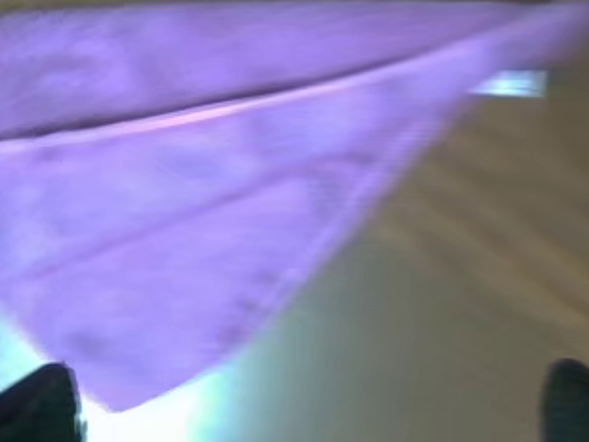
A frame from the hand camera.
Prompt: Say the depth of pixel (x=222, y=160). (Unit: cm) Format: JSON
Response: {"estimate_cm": 26.8}

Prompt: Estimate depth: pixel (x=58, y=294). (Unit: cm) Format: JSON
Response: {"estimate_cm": 29.0}

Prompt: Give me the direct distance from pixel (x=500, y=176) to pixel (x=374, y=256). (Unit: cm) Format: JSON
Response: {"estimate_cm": 6.1}

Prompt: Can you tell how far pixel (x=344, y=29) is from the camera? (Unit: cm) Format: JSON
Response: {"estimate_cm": 25.1}

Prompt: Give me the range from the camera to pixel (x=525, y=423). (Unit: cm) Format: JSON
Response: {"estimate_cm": 26.5}

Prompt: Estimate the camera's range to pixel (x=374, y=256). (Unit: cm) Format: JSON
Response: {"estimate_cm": 26.4}

